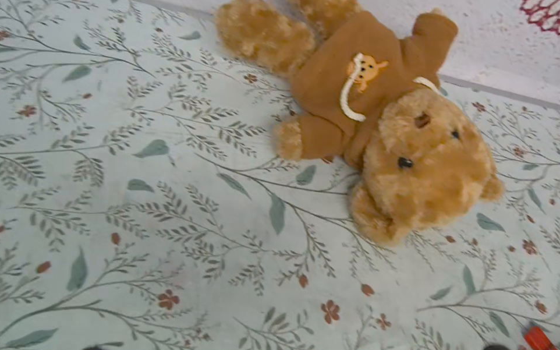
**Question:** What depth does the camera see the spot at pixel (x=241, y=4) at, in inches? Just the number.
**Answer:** 15.4

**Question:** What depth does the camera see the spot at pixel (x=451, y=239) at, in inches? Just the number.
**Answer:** 15.0

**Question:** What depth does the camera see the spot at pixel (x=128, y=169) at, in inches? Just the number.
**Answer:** 14.4

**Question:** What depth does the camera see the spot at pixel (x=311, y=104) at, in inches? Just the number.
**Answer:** 15.8

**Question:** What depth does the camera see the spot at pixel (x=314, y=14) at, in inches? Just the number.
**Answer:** 16.7

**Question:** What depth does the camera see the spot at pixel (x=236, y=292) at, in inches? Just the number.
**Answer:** 12.7

